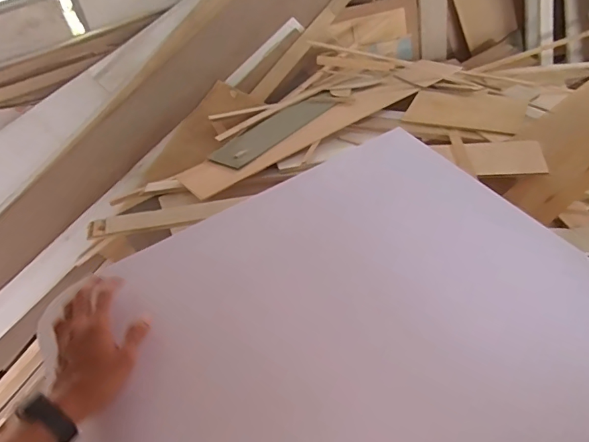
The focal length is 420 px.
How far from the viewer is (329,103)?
1525 millimetres

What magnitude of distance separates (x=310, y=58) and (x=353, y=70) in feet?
0.678

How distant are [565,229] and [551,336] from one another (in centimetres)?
68.1

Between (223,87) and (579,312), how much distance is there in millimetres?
1507

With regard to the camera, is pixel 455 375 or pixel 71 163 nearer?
pixel 455 375

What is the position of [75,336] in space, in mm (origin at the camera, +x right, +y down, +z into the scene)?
(-234, 124, 453)

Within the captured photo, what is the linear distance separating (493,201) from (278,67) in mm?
1367

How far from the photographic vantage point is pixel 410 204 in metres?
0.679

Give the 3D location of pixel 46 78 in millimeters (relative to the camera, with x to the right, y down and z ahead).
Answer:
(-1097, -629, 1866)

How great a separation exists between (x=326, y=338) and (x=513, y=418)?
0.257 metres

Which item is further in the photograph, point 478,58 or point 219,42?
point 478,58

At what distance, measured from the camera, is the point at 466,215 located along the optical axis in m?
0.644

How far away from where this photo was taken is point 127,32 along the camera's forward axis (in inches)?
82.96

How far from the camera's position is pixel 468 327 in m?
0.589

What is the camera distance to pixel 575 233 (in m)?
1.084

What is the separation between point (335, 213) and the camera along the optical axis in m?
0.693

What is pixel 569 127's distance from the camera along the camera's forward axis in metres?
1.155

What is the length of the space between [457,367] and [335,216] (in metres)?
0.283

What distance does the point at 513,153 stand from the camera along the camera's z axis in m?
1.149

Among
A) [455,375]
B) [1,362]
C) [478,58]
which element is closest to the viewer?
[455,375]

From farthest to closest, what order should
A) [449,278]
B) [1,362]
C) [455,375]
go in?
[1,362]
[449,278]
[455,375]

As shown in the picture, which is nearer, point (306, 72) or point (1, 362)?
point (1, 362)

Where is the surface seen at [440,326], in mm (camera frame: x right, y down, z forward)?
(211, 151, 609)
